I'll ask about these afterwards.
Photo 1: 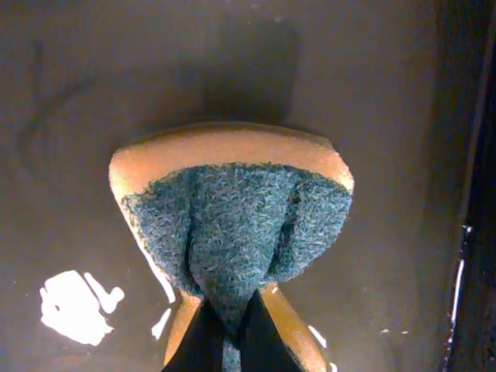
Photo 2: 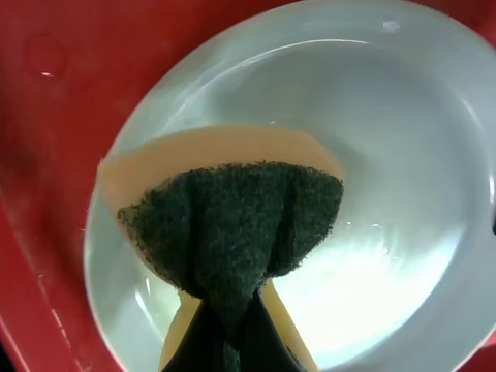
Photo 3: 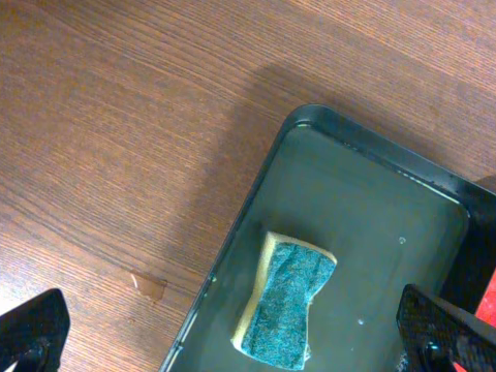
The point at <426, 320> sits 8.3 centimetres from the camera.
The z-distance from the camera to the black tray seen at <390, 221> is 28.8 centimetres.
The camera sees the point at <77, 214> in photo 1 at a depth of 9.8 centimetres.
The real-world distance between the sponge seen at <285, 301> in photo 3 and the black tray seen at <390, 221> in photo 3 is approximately 11.4 centimetres.
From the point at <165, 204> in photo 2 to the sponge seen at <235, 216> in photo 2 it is 1.6 centimetres.
